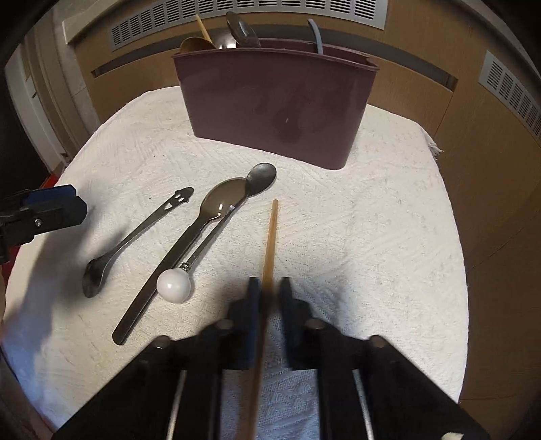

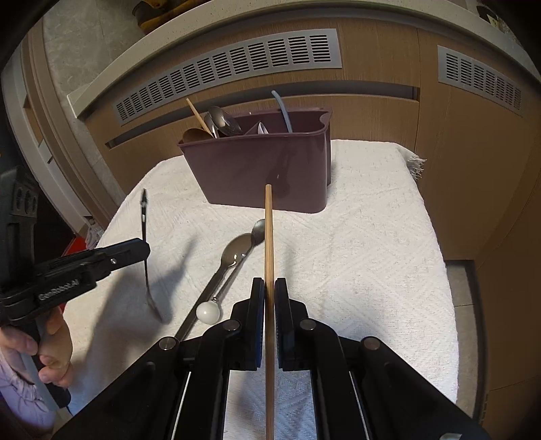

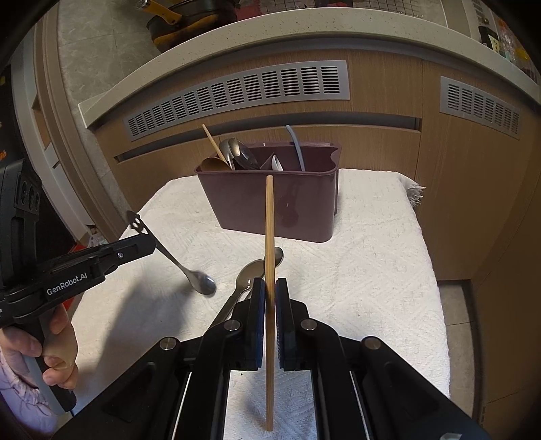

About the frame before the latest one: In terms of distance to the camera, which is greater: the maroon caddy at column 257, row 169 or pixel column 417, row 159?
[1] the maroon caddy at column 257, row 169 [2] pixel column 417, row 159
[2]

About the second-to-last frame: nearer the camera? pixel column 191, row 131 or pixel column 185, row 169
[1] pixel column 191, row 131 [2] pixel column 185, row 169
[1]

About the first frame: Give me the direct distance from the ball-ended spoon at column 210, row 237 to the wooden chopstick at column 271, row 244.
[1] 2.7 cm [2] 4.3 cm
[2]

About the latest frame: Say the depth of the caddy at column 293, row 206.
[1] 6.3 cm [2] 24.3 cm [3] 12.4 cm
[2]

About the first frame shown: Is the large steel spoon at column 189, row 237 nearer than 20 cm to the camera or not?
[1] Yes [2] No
[1]

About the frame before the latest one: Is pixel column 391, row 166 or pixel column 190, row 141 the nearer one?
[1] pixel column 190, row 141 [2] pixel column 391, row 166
[1]

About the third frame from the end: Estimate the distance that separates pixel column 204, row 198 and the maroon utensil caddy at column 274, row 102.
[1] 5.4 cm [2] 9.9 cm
[2]

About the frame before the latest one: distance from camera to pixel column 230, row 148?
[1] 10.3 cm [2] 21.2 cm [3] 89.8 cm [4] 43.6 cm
[2]

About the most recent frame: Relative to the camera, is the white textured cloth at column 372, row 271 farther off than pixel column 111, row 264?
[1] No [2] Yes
[2]

